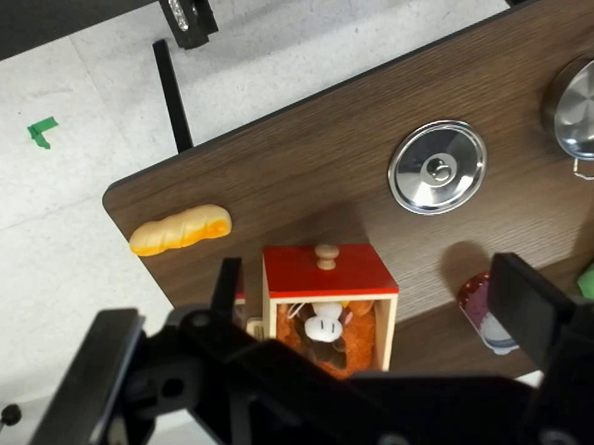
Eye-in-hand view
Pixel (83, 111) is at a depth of one thousand one hundred millimetres.
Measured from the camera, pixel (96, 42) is one thousand twenty-five millimetres away.
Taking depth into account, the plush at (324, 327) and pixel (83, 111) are nine hundred forty-eight millimetres apart.
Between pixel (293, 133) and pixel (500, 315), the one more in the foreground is pixel (500, 315).
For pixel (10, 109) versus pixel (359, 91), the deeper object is pixel (10, 109).
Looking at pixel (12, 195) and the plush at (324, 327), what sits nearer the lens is the plush at (324, 327).
